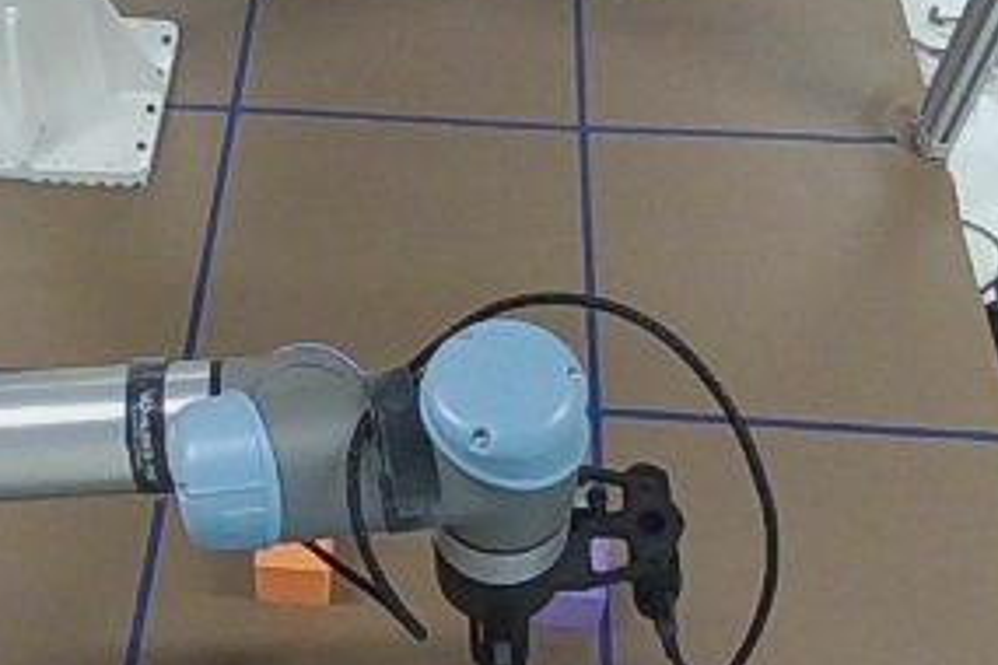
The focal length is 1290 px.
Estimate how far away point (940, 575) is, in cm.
113.4
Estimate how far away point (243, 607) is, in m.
1.116
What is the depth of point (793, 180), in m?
1.419
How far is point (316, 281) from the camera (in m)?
1.333
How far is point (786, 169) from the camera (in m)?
1.434
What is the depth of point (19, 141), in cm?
141.3
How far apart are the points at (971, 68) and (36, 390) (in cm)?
107.0
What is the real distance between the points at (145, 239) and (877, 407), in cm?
75.3
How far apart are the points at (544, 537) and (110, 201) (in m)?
0.883
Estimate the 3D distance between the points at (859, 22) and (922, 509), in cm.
70.3
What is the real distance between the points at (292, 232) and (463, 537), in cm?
78.4
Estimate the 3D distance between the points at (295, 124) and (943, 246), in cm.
71.0
